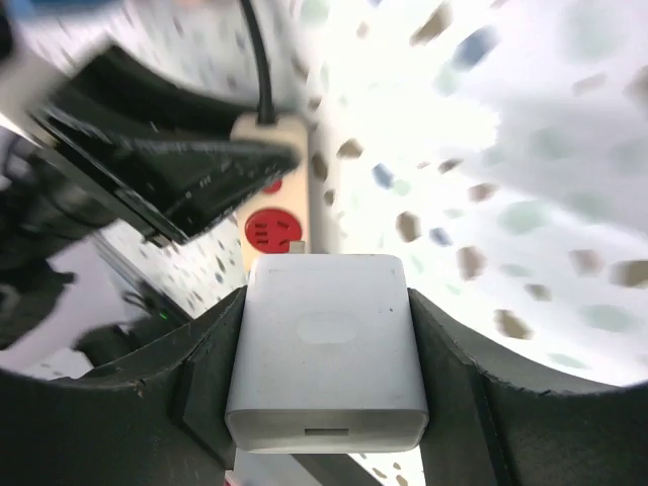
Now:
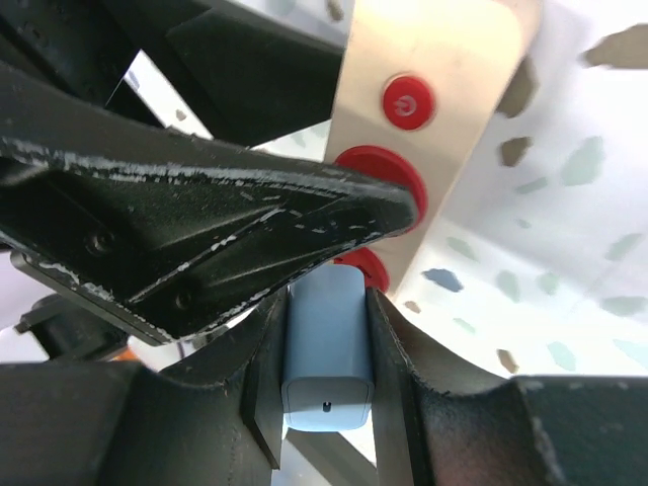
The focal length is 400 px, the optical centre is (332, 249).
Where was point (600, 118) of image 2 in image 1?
[352, 179]
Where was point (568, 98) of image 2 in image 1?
[339, 171]
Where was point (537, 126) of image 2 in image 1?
[333, 184]
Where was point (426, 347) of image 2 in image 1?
on the gripper
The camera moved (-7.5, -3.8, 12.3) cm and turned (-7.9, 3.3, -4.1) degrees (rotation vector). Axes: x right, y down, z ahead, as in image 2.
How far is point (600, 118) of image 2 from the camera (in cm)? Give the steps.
In image 1: (352, 179)
Lens distortion: small
Corrected for the turn = (352, 179) rotated by (7.9, -3.3, 4.1) degrees = (336, 121)
Shift in x = 336 − 600 = -264 px
Pixels from centre = 336 − 332 = 4 px
Depth = (focal length × move right − pixels from centre × move ahead) / shift = (400 × (-7.5) − 4 × 12.3) / (-264) = (-3000 − 49.2) / (-264) = -3049.2 / (-264) = 11.5 cm
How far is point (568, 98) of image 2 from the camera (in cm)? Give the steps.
In image 1: (339, 171)
Lens distortion: small
Corrected for the turn = (339, 171) rotated by (7.9, -3.3, 4.1) degrees = (324, 112)
Shift in x = 324 − 568 = -244 px
Pixels from centre = 324 − 332 = -8 px
Depth = (focal length × move right − pixels from centre × move ahead) / shift = (400 × (-7.5) − (-8) × 12.3) / (-244) = (-3000 − (-98.4)) / (-244) = -2901.6 / (-244) = 11.9 cm
